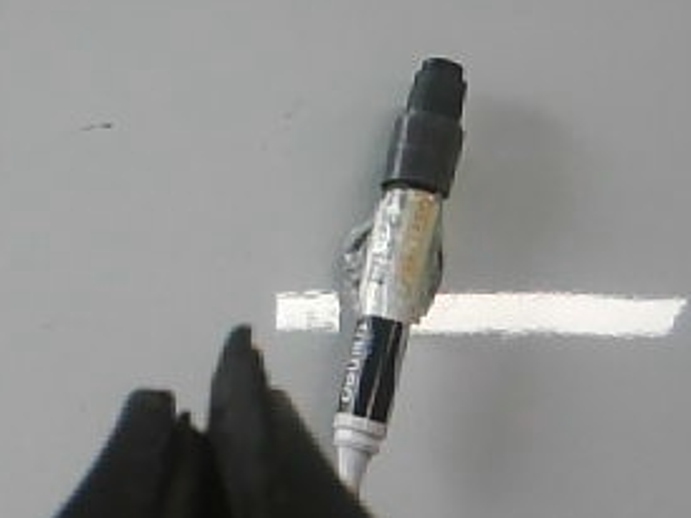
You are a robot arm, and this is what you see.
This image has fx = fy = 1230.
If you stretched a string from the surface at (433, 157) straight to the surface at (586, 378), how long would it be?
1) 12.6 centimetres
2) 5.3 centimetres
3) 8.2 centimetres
3) 8.2 centimetres
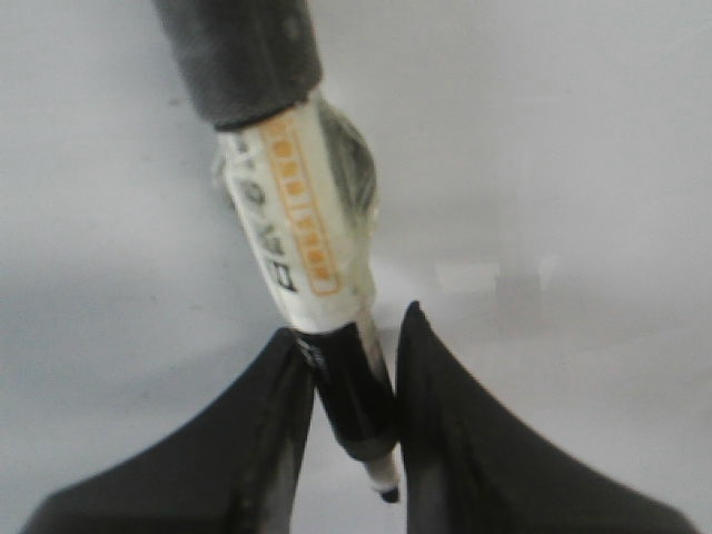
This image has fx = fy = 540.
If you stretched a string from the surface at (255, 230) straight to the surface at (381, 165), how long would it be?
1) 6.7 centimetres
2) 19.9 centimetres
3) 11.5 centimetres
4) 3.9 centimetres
4) 3.9 centimetres
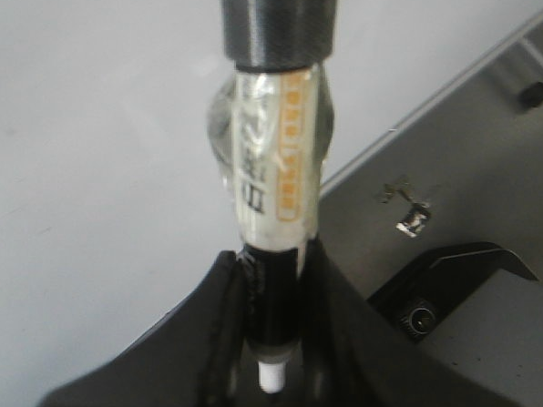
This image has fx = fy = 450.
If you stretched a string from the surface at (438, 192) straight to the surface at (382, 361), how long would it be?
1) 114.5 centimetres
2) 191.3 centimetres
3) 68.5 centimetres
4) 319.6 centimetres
1) 114.5 centimetres
